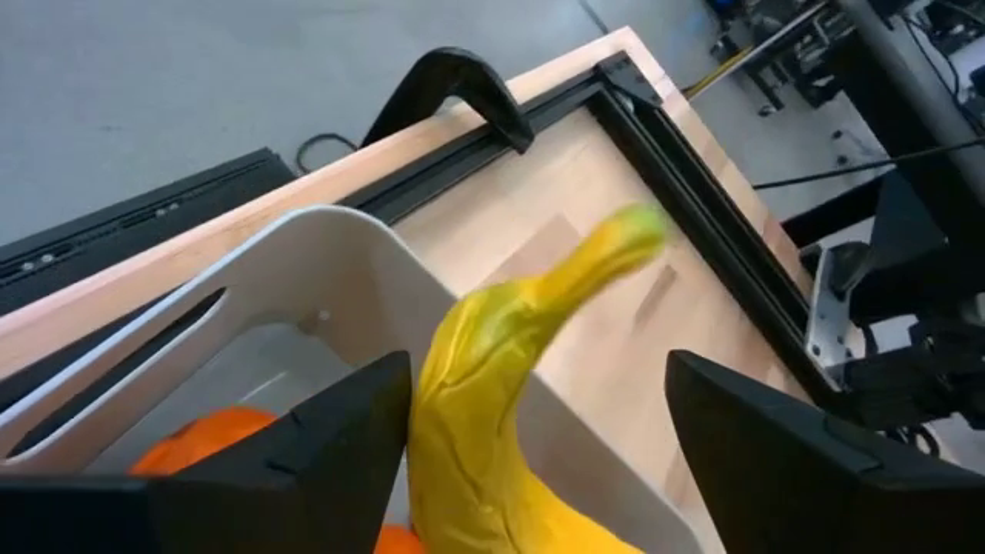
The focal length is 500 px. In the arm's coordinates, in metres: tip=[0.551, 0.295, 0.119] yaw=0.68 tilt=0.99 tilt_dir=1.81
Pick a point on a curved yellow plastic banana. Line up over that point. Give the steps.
Curved yellow plastic banana: at (487, 508)
Going straight down, the gripper lands at: (350, 456)
Offset right in the image: about -0.010 m, after correcting for the viewing angle (in raw pixels, the point is right of the landing spot)
Offset up in the image: about -0.028 m
Image right, in the arm's axes = (cos(yaw), sin(yaw)) = (cos(0.68), sin(0.68)) = (0.778, 0.629)
Image up, in the arm's axes = (-sin(yaw), cos(yaw)) = (-0.629, 0.778)
Move = offset right * image right + offset up * image up = -0.010 * (0.778, 0.629) + (-0.028) * (-0.629, 0.778) = (0.010, -0.028) m
Goal = tip + move = (0.551, 0.295) + (0.010, -0.028) = (0.561, 0.267) m
Length of the move = sqrt(0.010^2 + (-0.028)^2) = 0.030 m
Lined up to begin with (within 0.02 m)? 0.030 >= 0.02, so no
